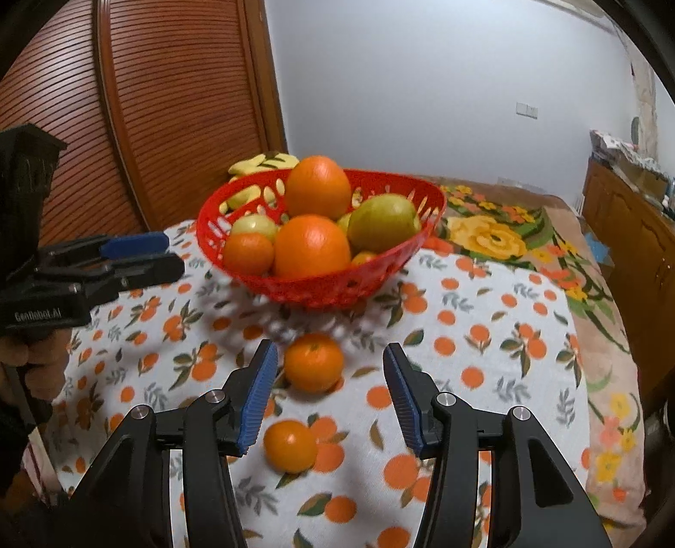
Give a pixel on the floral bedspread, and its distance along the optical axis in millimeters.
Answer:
(501, 233), 822 millimeters

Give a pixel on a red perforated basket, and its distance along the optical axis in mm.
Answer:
[332,289], 180 mm

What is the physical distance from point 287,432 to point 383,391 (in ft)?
0.27

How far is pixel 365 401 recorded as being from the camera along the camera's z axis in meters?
0.18

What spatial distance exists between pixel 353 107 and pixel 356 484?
7.081 ft

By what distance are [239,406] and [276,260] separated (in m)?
0.17

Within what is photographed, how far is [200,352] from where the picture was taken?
22.8 cm

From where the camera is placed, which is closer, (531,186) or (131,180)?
(131,180)

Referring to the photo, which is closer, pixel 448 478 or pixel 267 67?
pixel 448 478

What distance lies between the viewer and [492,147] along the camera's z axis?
152.4 centimetres

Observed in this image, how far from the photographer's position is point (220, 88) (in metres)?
0.81

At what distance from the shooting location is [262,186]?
0.32m

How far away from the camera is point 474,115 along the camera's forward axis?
1439 mm

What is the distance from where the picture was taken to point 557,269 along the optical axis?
2.107ft

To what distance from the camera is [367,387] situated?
0.19m

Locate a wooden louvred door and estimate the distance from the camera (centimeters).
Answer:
[135,113], 53.3 centimeters

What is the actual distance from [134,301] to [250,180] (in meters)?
0.24

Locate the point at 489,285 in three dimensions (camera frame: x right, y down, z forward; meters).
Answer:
(0.173, 0.012, 0.267)

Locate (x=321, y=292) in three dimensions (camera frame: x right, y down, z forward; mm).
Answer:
(-11, 13, 182)

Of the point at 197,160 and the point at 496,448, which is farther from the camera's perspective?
the point at 197,160
